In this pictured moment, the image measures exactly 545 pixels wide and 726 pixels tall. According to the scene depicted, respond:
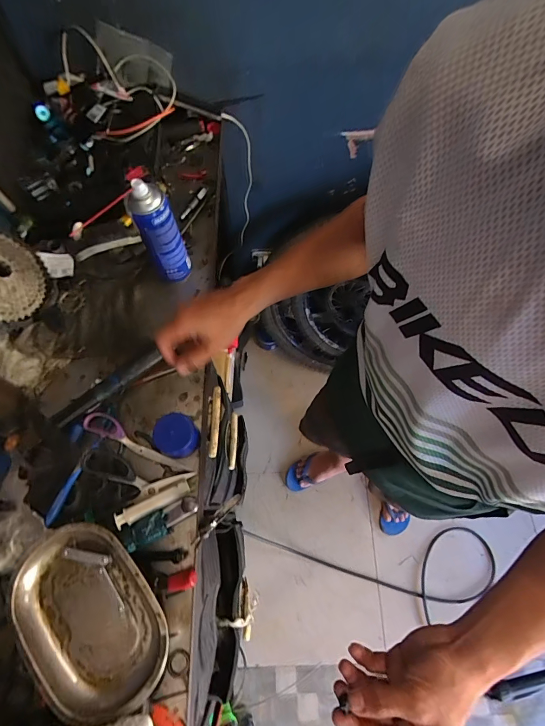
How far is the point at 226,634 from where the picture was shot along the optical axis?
714mm

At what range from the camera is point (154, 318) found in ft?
2.241

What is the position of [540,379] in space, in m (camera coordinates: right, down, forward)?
(0.173, 0.011, 0.229)

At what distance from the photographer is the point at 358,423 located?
58.9 centimetres

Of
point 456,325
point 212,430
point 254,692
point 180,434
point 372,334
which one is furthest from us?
point 254,692

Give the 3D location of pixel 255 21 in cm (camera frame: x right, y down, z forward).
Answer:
(-3.3, -65.2, 67.4)

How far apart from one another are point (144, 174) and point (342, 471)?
110.3cm

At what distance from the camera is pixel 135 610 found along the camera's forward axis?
45.7 centimetres

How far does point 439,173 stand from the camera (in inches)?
9.13

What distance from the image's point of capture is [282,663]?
1.121 m

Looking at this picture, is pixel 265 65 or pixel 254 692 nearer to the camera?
pixel 265 65

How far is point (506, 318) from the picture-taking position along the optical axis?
0.722ft

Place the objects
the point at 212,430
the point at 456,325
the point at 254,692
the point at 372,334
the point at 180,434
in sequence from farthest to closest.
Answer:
the point at 254,692 → the point at 212,430 → the point at 180,434 → the point at 372,334 → the point at 456,325

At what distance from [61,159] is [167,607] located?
87.0 cm

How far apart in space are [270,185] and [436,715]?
3.873 ft

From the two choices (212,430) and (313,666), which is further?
(313,666)

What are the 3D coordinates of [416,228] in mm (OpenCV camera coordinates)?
(104, -97, 256)

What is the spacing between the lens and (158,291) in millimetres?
699

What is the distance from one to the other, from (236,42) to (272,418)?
1.122 m

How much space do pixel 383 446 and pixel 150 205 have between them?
1.644 feet

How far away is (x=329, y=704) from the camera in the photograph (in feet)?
3.514

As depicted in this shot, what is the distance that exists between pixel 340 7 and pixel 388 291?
2.672 feet

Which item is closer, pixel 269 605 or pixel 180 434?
pixel 180 434
